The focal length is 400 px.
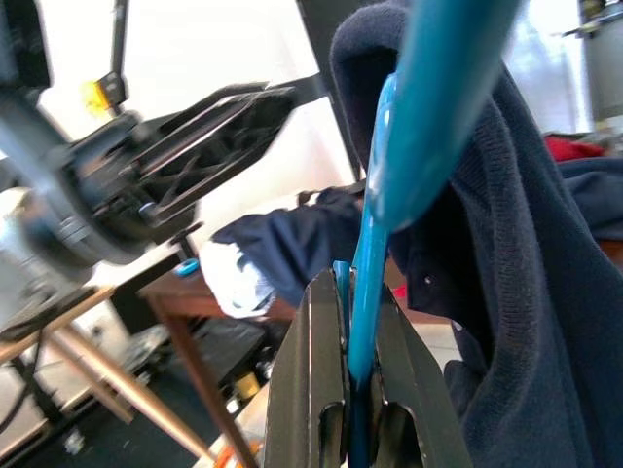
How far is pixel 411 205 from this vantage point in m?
0.061

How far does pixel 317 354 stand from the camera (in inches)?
2.83

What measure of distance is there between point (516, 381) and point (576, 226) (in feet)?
0.161

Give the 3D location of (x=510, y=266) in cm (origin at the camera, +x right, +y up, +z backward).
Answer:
(5.2, -1.0, -10.1)

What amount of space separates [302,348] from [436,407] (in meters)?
0.025

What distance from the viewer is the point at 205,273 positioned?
0.731 m

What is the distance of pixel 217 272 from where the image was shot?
0.708 metres

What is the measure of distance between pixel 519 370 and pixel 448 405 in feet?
0.176

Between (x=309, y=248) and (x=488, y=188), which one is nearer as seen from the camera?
(x=488, y=188)

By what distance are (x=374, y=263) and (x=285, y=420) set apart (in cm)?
2.9

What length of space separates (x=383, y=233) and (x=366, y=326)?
1.7 centimetres

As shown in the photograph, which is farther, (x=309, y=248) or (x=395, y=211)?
(x=309, y=248)

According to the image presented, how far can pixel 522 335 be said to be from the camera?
105 millimetres

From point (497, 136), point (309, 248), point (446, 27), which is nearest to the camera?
point (446, 27)

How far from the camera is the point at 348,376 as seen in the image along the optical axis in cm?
7.0

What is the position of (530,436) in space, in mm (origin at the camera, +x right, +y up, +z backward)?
(63, -60, -111)

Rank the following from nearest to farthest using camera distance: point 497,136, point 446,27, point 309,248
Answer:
point 446,27 → point 497,136 → point 309,248

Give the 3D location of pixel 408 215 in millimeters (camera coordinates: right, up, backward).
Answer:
(15, 2, -62)

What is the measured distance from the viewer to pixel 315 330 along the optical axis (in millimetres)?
77

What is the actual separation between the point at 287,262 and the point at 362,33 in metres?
0.534

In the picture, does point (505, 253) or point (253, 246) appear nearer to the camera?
point (505, 253)

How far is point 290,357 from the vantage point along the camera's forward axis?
0.074 meters

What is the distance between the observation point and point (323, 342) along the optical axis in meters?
0.074
